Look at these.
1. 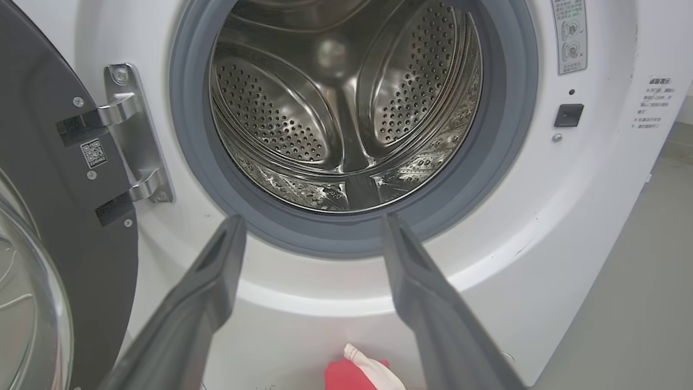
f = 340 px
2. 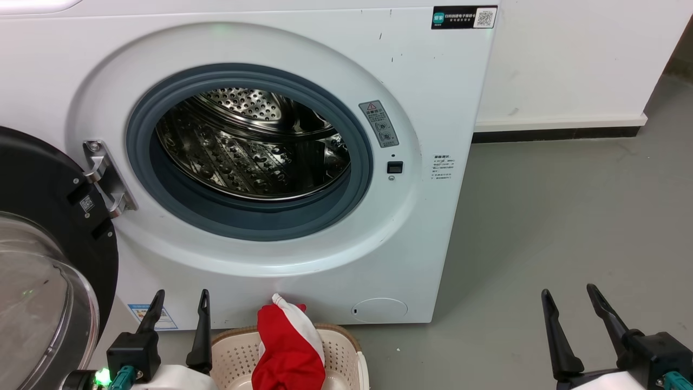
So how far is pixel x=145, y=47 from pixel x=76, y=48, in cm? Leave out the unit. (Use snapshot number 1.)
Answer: 5.2
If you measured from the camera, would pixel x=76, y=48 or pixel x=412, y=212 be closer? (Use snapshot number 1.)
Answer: pixel x=76, y=48
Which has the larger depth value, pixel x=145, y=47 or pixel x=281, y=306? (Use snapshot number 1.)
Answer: pixel x=281, y=306
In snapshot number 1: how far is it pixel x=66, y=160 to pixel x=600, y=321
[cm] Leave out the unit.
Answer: 90.6
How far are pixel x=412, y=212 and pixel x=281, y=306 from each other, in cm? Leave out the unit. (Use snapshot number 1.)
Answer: 20.4
